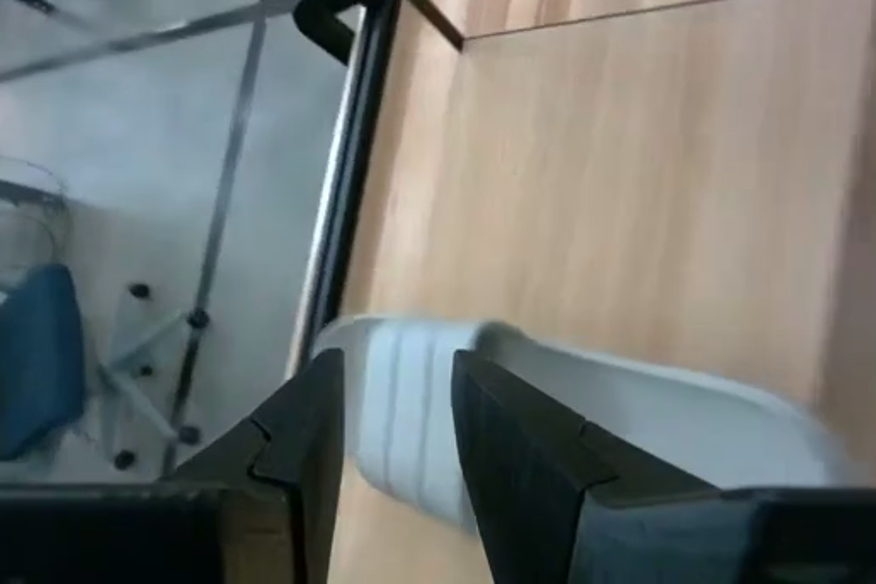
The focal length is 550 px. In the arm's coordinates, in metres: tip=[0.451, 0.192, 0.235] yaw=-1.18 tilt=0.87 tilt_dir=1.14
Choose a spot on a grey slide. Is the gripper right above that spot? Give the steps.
Grey slide: at (677, 419)
Spot straight below the gripper: (631, 400)
Gap right in the picture ≈ 0.017 m
Gap up in the picture ≈ -0.008 m
Picture right, in the arm's axes = (cos(yaw), sin(yaw)) = (cos(-1.18), sin(-1.18)) = (0.381, -0.925)
Picture up, in the arm's axes = (-sin(yaw), cos(yaw)) = (0.925, 0.381)
Move = gap right × picture right + gap up × picture up = 0.017 × (0.381, -0.925) + (-0.008) × (0.925, 0.381) = (-0.001, -0.019) m
New position = tip + move = (0.451, 0.192) + (-0.001, -0.019) = (0.450, 0.173) m
Length of the move = √((-0.001)² + (-0.019)²) = 0.019 m
Lined up (within 0.02 m)? 0.019 < 0.02, so yes
